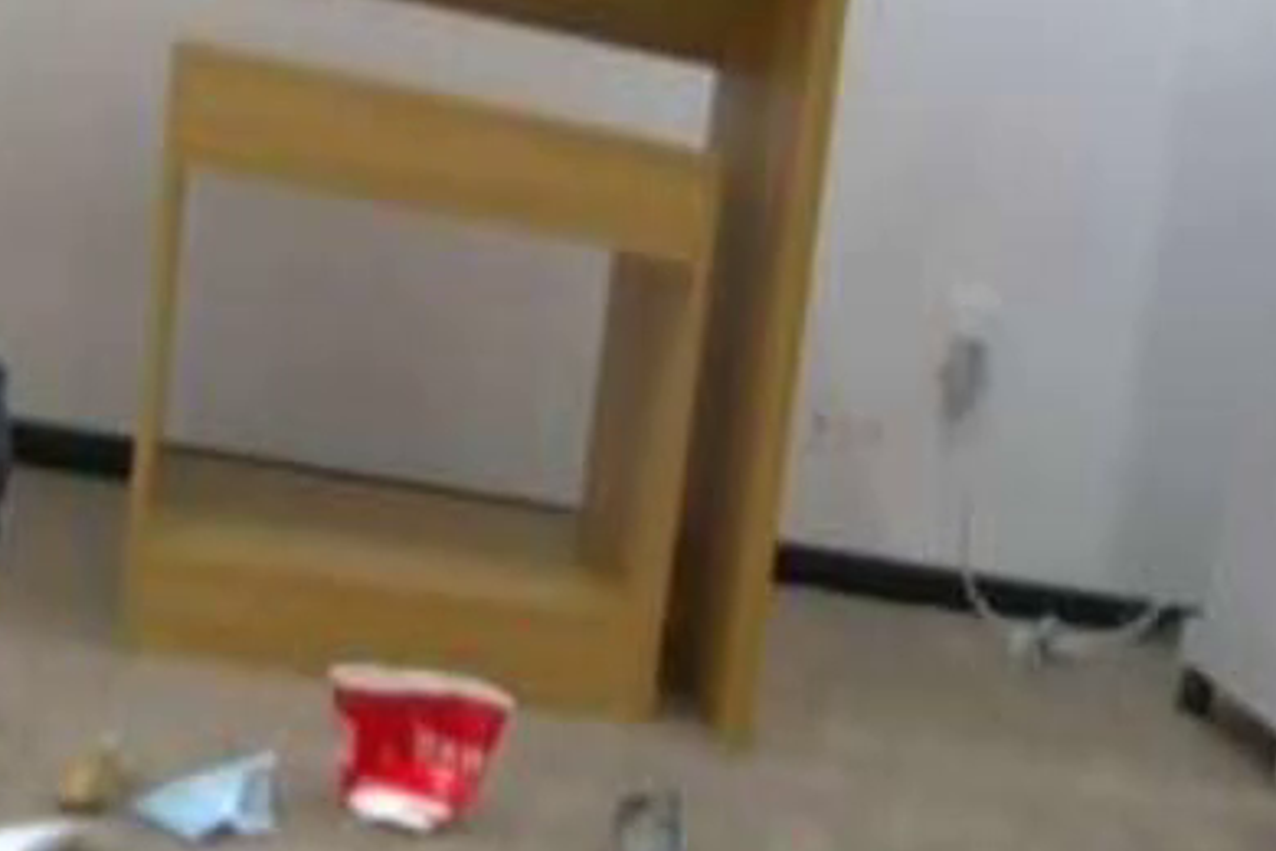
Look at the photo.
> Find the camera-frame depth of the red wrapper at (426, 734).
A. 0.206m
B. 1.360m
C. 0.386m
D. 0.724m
B
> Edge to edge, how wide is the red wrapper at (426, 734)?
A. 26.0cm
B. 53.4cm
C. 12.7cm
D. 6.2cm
C
